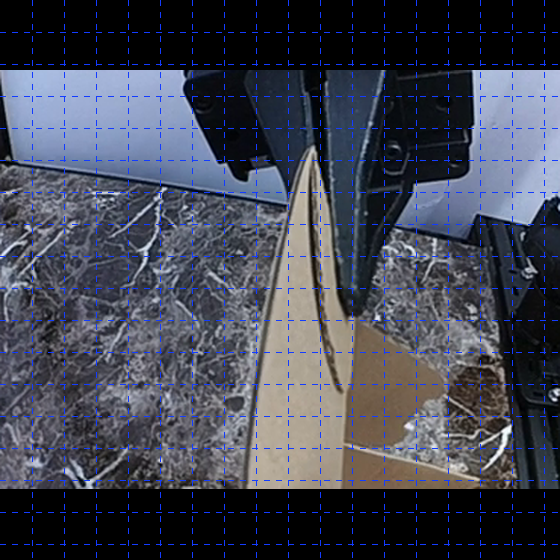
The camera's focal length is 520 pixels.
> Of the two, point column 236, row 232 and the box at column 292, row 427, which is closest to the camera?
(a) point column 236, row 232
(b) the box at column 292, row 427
(b)
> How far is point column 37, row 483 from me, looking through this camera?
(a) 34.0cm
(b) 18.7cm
(a)
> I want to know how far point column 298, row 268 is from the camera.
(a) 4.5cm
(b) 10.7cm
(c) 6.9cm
(b)
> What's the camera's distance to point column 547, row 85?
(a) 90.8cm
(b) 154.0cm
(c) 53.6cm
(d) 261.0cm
(c)
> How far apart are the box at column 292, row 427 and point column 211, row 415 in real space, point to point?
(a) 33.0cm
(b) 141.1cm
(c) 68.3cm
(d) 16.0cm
(a)
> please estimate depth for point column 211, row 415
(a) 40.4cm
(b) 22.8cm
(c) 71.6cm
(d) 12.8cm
(a)
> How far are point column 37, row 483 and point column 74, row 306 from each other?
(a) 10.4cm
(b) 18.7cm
(b)
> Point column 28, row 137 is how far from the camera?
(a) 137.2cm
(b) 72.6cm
(b)
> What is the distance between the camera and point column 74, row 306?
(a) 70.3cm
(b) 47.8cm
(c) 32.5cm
(b)
